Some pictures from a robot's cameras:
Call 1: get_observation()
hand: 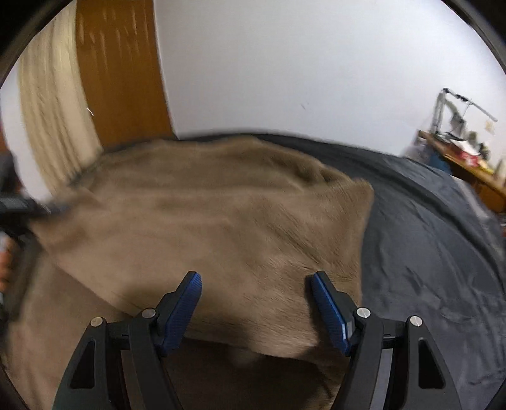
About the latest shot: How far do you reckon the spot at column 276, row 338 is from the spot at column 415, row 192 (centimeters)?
26.9

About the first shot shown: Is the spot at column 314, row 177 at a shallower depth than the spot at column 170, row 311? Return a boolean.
False

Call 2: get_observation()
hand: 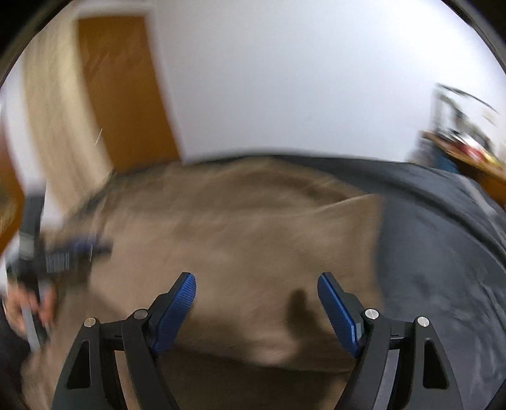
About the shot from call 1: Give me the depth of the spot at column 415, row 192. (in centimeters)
21.1

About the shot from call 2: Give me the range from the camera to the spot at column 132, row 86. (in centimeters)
105.1

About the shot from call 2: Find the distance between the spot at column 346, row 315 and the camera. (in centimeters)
7.4

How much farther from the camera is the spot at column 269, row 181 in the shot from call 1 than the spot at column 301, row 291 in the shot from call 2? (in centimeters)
8.3

